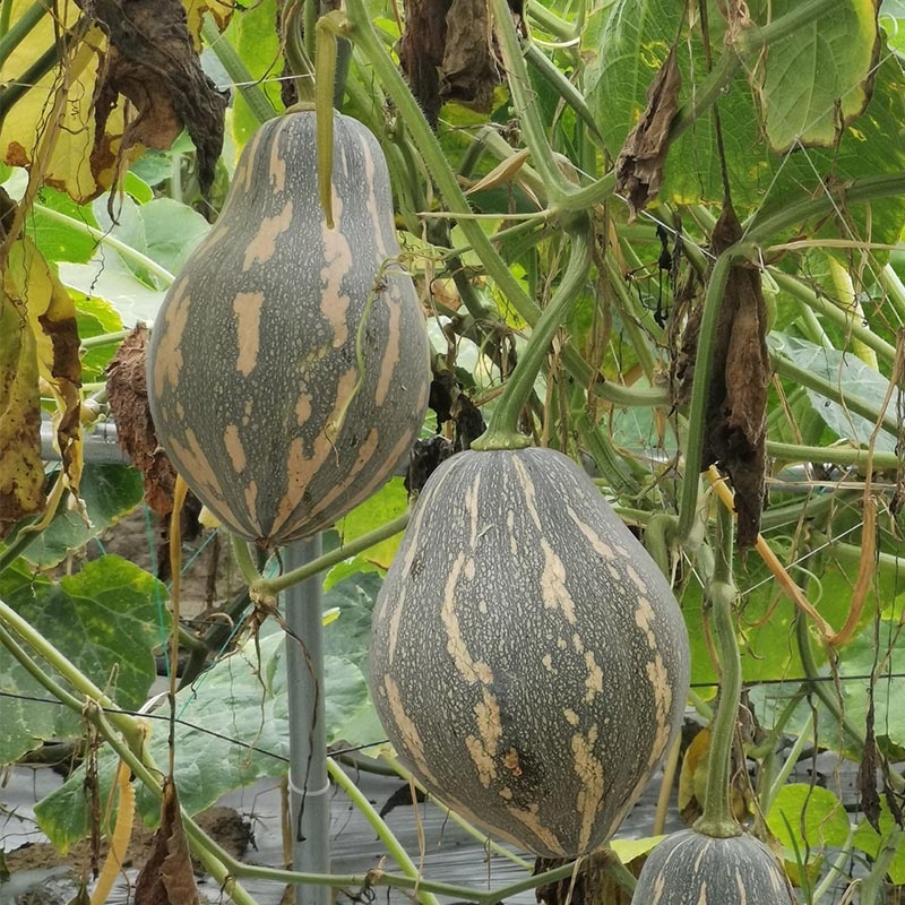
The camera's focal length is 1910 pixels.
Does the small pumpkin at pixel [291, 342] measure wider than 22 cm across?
No.
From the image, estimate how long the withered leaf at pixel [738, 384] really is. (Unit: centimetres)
17.6 cm.
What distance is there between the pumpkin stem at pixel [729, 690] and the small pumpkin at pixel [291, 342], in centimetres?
30.4 cm.
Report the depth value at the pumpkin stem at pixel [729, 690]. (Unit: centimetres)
101.5 cm.
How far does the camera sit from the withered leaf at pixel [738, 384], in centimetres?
95.8 cm.
